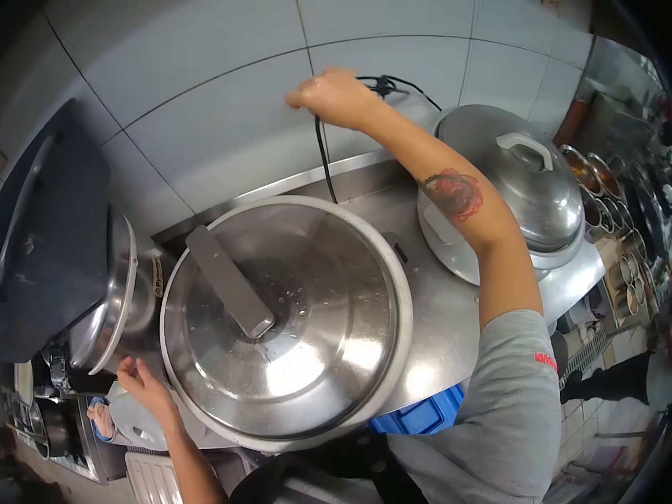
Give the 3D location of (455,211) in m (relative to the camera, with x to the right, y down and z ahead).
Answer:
(0.137, -0.046, 0.271)

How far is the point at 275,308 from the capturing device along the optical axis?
0.33 meters

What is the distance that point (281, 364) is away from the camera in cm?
30.6

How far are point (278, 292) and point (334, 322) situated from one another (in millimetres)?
85

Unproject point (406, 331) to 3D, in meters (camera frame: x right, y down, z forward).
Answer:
(0.104, 0.113, 0.352)

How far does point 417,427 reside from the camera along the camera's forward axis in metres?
0.68

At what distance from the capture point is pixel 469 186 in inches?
9.90

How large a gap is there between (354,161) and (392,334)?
468 millimetres

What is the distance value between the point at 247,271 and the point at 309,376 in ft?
0.57

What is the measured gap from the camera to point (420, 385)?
0.77 meters

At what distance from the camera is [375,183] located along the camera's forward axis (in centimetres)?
86.1

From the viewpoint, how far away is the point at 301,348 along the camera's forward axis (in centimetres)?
31.3

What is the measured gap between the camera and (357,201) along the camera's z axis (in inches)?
30.80

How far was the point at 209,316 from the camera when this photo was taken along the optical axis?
34.2 cm

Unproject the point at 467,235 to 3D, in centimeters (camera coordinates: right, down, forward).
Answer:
(15.7, -2.0, 27.9)
